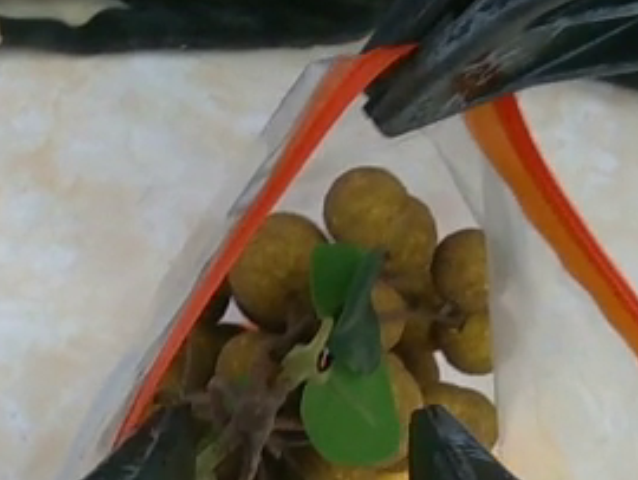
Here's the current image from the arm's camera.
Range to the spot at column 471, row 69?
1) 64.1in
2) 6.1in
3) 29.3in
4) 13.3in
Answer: 2)
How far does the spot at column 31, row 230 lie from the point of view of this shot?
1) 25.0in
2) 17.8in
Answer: 2)
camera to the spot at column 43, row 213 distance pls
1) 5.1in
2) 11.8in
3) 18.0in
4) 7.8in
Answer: 3)
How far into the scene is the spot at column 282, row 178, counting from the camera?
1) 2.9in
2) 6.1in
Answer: 2)
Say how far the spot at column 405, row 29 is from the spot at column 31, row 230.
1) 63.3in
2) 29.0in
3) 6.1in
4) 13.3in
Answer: 4)
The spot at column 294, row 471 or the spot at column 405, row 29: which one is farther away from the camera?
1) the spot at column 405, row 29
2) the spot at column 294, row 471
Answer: 2)
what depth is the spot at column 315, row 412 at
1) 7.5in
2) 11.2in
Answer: 1)
